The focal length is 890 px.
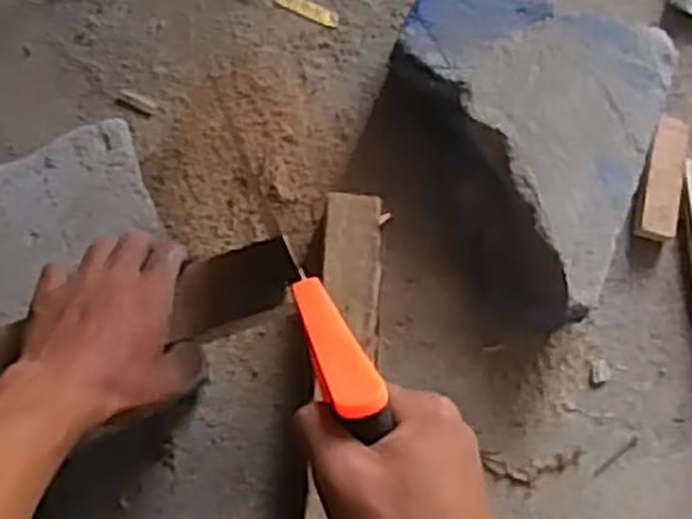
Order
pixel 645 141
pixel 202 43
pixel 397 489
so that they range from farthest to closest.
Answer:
pixel 202 43, pixel 645 141, pixel 397 489

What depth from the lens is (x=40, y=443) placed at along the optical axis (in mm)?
392

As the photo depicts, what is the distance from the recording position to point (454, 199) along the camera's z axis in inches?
27.85

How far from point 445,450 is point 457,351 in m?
0.31

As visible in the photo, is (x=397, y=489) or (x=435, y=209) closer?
(x=397, y=489)

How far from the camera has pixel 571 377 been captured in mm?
690

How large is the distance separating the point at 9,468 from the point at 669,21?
641 millimetres

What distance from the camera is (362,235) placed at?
25.77 inches

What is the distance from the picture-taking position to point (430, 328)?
27.45 inches

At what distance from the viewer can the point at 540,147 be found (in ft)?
2.12

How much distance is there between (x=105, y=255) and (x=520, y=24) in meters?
0.36

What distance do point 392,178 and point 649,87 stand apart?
0.671 feet

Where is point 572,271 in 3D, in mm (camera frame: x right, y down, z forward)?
(157, 7, 631)

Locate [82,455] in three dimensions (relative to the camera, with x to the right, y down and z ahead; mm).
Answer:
(-189, 138, 637)

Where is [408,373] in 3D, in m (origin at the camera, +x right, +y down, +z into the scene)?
(0.046, 0.084, 0.675)

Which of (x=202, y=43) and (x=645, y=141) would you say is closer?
(x=645, y=141)

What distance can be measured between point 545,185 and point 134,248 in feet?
0.97

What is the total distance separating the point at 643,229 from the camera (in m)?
0.71

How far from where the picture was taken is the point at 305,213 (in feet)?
2.29

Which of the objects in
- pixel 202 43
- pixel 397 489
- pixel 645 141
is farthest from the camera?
pixel 202 43

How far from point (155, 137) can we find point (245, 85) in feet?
0.28

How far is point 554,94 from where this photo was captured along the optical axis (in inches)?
26.01
